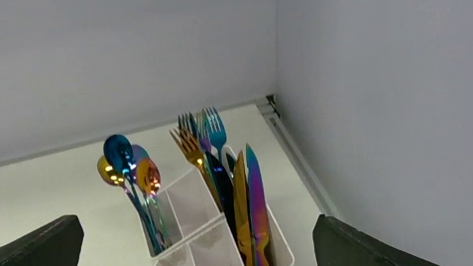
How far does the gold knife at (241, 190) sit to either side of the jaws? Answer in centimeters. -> For the gold knife at (241, 190): 4.9 centimeters right.
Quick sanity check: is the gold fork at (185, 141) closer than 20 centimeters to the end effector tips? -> No
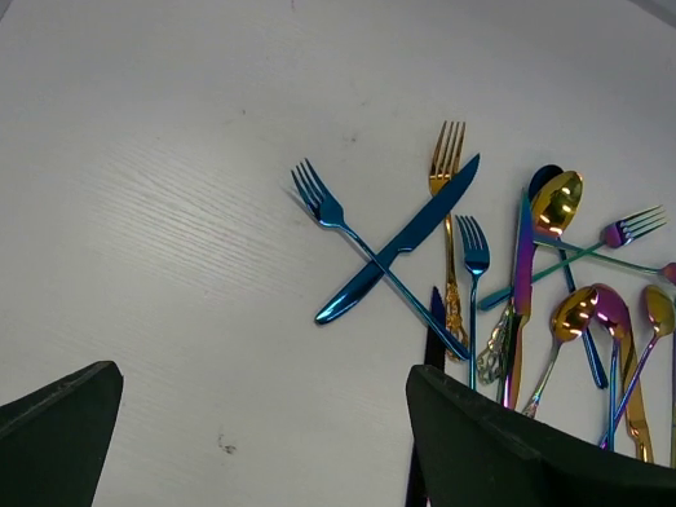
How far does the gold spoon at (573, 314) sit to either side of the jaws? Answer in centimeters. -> For the gold spoon at (573, 314): 25.8 centimeters right.
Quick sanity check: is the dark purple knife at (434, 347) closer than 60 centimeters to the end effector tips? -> Yes
